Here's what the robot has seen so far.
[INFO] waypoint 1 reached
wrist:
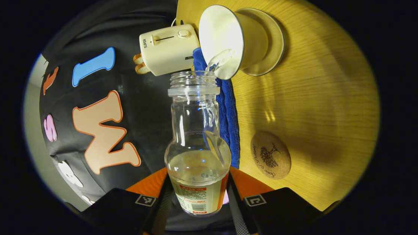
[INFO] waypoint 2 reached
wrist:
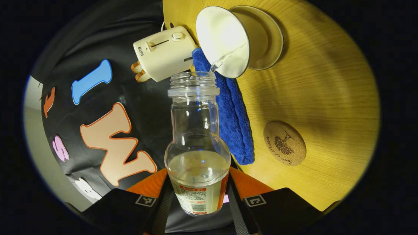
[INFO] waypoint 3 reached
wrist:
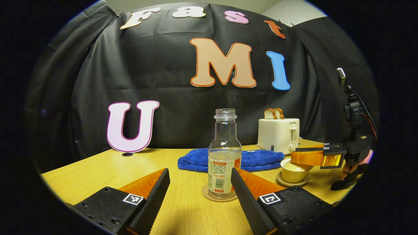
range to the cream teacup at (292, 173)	17.5 cm
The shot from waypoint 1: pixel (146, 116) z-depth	41.6 cm
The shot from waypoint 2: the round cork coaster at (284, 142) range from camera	16.8 cm
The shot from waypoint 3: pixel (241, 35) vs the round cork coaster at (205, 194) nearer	the round cork coaster at (205, 194)
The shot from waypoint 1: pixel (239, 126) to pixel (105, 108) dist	48.5 cm
